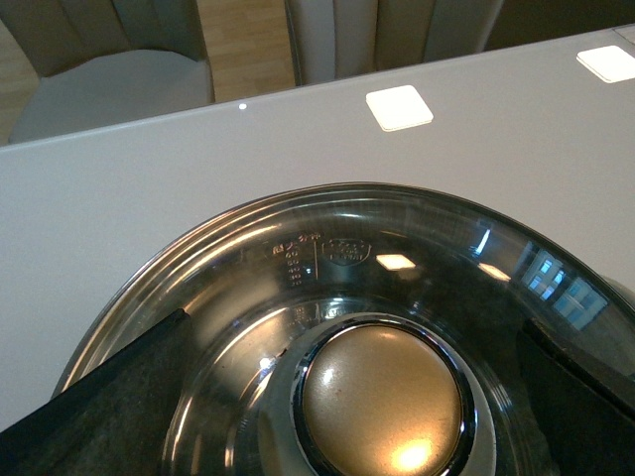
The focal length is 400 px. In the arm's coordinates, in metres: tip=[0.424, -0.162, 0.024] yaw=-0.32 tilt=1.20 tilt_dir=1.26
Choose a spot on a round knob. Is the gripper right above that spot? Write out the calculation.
Round knob: pixel (382, 402)
Going straight down, the gripper lands at: (350, 331)
Offset right in the image ~ 0.007 m
Offset up in the image ~ -0.018 m
Image right, in the arm's axes = (cos(yaw), sin(yaw)) = (cos(-0.32), sin(-0.32)) = (0.949, -0.315)
Image up, in the arm's axes = (-sin(yaw), cos(yaw)) = (0.315, 0.949)
Move = offset right * image right + offset up * image up = 0.007 * (0.949, -0.315) + (-0.018) * (0.315, 0.949) = (0.001, -0.019) m
Target = tip + move = (0.424, -0.162) + (0.001, -0.019) = (0.425, -0.181) m
Distance to move = sqrt(0.001**2 + (-0.019)**2) = 0.019 m
Lined up (within 0.02 m)? 0.019 < 0.02, so yes
